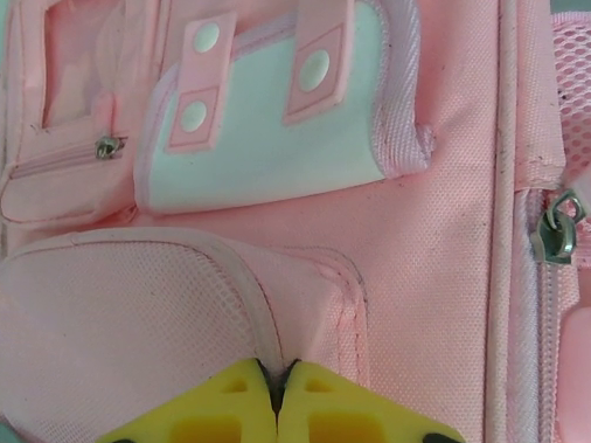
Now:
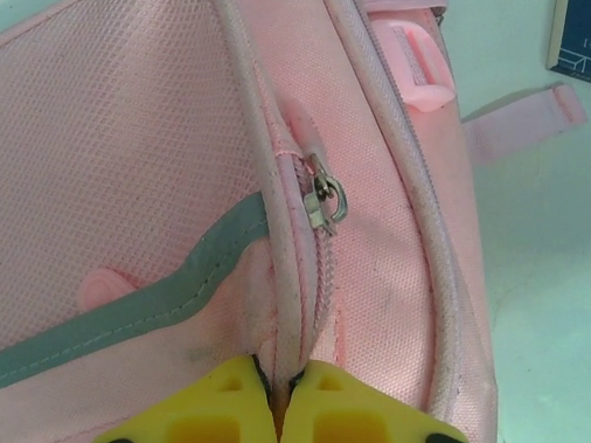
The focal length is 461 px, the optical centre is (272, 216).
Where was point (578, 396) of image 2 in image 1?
out of view
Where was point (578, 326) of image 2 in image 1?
out of view
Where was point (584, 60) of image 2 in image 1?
out of view
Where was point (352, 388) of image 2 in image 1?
on the gripper
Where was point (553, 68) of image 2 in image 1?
out of view
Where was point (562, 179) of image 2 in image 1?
out of view
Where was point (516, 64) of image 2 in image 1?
out of view
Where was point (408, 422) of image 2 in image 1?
on the gripper
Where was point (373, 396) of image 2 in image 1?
on the gripper
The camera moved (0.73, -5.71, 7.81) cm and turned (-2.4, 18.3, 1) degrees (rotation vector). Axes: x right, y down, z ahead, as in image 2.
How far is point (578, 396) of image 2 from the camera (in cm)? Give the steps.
Same point in image 1: out of view, so can't triangulate
Depth ≈ 26.0 cm
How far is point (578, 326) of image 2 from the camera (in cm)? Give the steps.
Same point in image 1: out of view, so can't triangulate
Depth ≈ 26.3 cm
